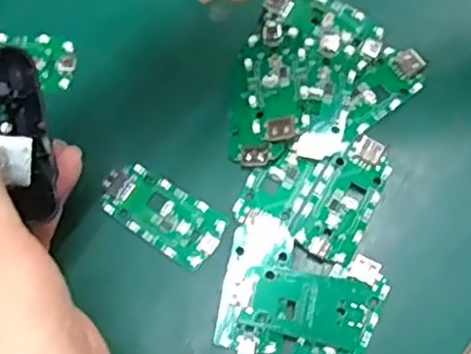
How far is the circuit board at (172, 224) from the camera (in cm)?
31.9
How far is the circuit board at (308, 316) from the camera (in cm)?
30.4
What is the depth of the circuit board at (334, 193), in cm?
31.9
